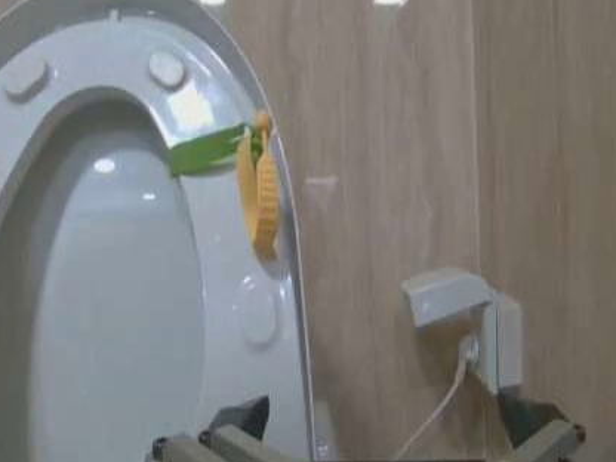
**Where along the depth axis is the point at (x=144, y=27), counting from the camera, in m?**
0.531 m

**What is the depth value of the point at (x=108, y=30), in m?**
0.523 m

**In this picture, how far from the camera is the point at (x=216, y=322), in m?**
0.422 m

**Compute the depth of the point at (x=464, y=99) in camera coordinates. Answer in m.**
0.793 m

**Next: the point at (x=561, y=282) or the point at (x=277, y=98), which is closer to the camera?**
the point at (x=561, y=282)

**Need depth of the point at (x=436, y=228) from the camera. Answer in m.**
0.795 m

